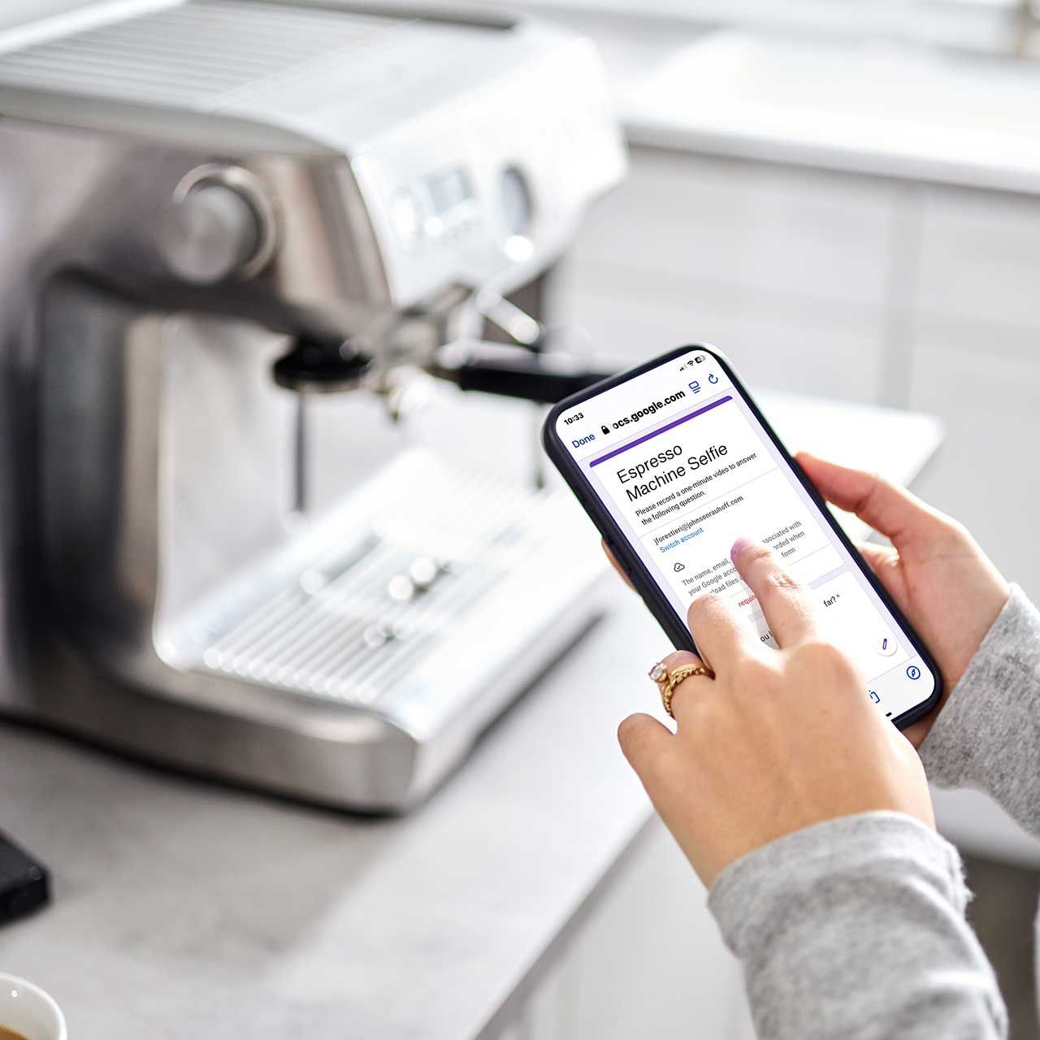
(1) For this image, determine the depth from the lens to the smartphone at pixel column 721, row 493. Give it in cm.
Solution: roughly 78.3 cm
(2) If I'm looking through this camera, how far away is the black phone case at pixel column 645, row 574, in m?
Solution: roughly 0.757 m
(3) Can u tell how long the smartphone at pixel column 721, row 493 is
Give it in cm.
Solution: roughly 15.0 cm
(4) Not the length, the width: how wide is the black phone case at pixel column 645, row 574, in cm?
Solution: roughly 6.7 cm
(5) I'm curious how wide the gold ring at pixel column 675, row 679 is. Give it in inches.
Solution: roughly 0.6 in
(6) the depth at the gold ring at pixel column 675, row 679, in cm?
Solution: roughly 69.1 cm
